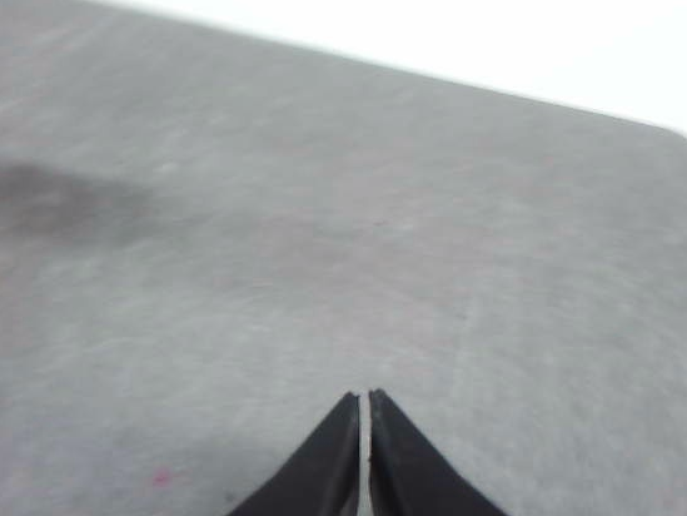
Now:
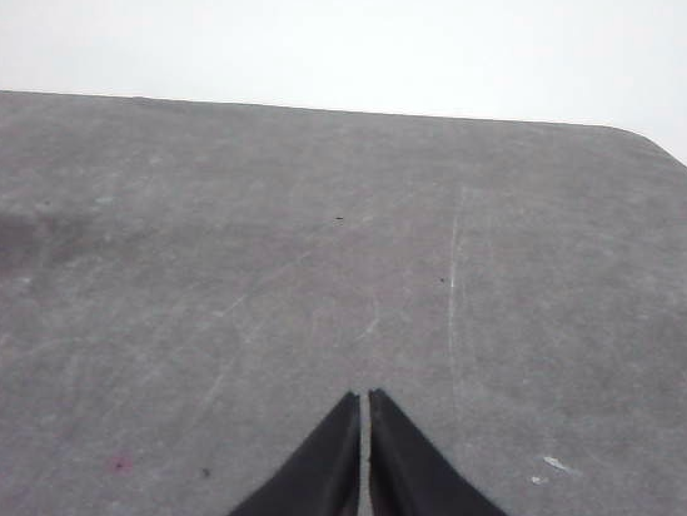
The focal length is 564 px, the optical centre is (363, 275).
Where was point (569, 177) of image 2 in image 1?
[615, 198]
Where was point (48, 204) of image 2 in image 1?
[112, 168]
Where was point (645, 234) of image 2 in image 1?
[668, 287]
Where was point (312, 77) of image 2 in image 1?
[380, 31]
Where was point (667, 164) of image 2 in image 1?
out of view
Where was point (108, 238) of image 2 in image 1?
[165, 220]
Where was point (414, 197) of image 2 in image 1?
[456, 205]
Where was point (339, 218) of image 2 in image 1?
[379, 223]
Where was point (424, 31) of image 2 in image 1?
[506, 5]
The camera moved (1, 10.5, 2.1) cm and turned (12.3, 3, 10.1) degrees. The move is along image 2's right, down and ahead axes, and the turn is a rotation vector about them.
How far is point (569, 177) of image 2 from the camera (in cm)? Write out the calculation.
Same point in image 1: (615, 198)
Lens distortion: small
Without the rotation = (615, 198) rotated by (-12.3, -3, -10.1) degrees = (571, 280)
Disparity in y = 280 - 177 = 103 px
Pixels from centre = 280 - 275 = 5 px
Depth = (focal length * move down - pixels from centre * move ahead) / disparity = (564 * 10.5 - 5 * 2.1) / 103 = (5922 - 10.5) / 103 = 5911.5 / 103 = 57.4 cm
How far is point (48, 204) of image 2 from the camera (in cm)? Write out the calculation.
Same point in image 1: (112, 168)
Lens distortion: small
Without the rotation = (112, 168) rotated by (-12.3, -3, -10.1) degrees = (74, 337)
Disparity in y = 337 - 204 = 133 px
Pixels from centre = 337 - 275 = 62 px
Depth = (focal length * move down - pixels from centre * move ahead) / disparity = (564 * 10.5 - 62 * 2.1) / 133 = (5922 - 130.2) / 133 = 5791.8 / 133 = 43.5 cm
